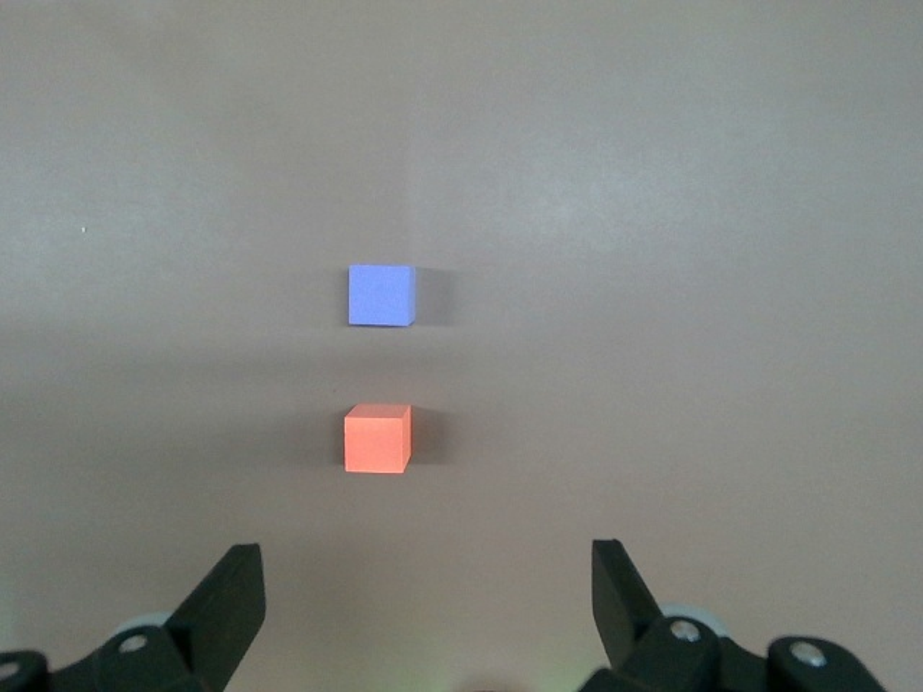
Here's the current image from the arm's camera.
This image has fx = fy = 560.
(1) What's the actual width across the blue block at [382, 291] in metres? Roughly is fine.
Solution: The breadth of the blue block at [382, 291] is about 0.07 meters.
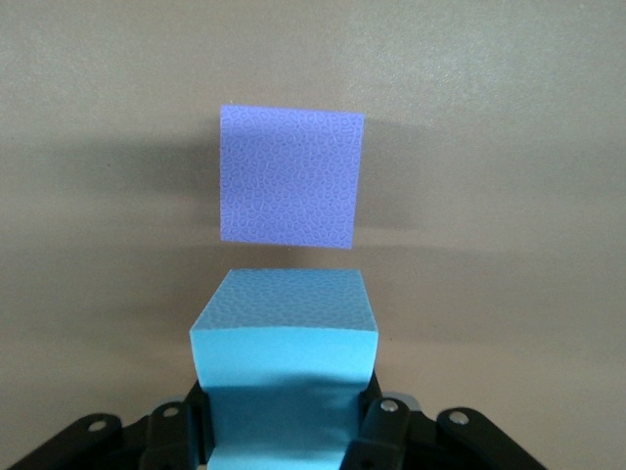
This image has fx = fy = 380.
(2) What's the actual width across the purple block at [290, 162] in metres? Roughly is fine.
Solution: The breadth of the purple block at [290, 162] is about 0.06 meters.
